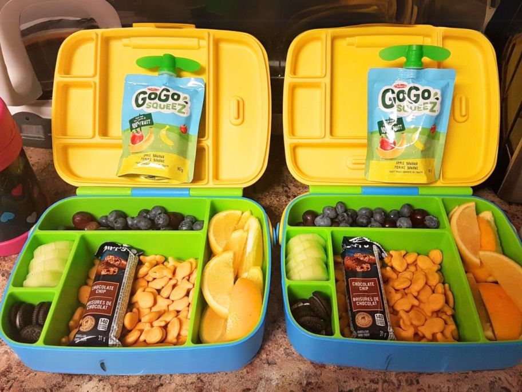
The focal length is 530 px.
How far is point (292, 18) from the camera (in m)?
0.650
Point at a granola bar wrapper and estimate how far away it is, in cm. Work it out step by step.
Pixel: (107, 296)
Edges: (93, 345), (123, 245)
Span in the image = √((123 − 93)² + (345 − 245)²) = 104 px
Real span ≈ 9.2 cm
Depth = focal length × real span / span in the image = 530 × 9.2 / 104 = 46.9 cm
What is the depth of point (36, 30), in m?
0.591
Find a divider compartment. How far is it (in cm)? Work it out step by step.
Pixel: (118, 203)
Edges: (42, 215), (207, 202)
Span in the image = √((207 − 42)² + (215 − 202)²) = 166 px
Real span ≈ 16.6 cm
Depth = focal length × real span / span in the image = 530 × 16.6 / 166 = 53.0 cm
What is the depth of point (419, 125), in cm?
51.1
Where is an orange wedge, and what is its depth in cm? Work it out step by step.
Pixel: (467, 234)
Edges: (462, 204), (471, 269)
Span in the image = √((471 − 462)² + (269 − 204)²) = 66 px
Real span ≈ 6.1 cm
Depth = focal length × real span / span in the image = 530 × 6.1 / 66 = 49.0 cm
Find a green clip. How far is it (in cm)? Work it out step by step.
Pixel: (414, 54)
Edges: (379, 54), (450, 54)
Span in the image = 450 − 379 = 71 px
Real span ≈ 6.8 cm
Depth = focal length × real span / span in the image = 530 × 6.8 / 71 = 50.8 cm
